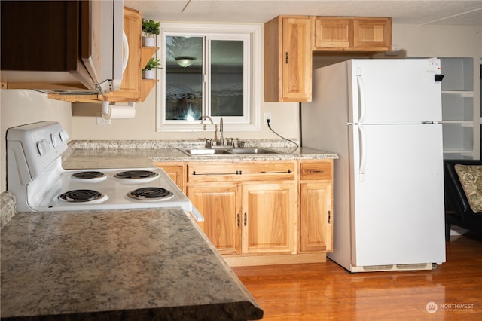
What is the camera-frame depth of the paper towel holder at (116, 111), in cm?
379.1
